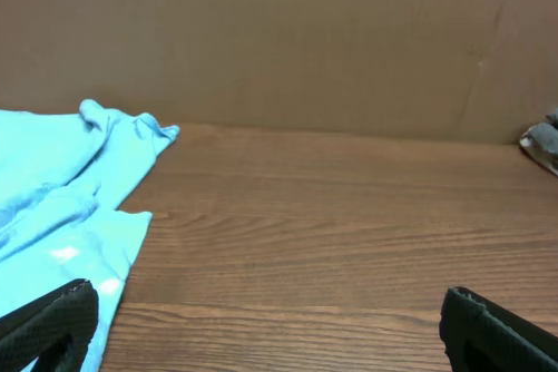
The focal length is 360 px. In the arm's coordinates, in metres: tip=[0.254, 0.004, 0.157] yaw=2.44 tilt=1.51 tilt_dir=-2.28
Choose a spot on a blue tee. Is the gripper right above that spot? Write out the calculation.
Blue tee: at (15, 216)
Going straight down, the gripper lands: below the picture
Gap right in the picture ≈ -0.222 m
Gap up in the picture ≈ 0.202 m
Picture right, in the arm's axes = (cos(yaw), sin(yaw)) = (cos(2.44), sin(2.44)) = (-0.764, 0.645)
Picture up, in the arm's axes = (-sin(yaw), cos(yaw)) = (-0.645, -0.764)
Move = gap right × picture right + gap up × picture up = -0.222 × (-0.764, 0.645) + 0.202 × (-0.645, -0.764) = (0.039, -0.298) m
Goal = tip + move = (0.254, 0.004) + (0.039, -0.298) = (0.293, -0.294) m
Distance to move = √(0.039² + (-0.298)²) = 0.301 m
Lined up (within 0.02 m)? 0.301 ≥ 0.02, so no
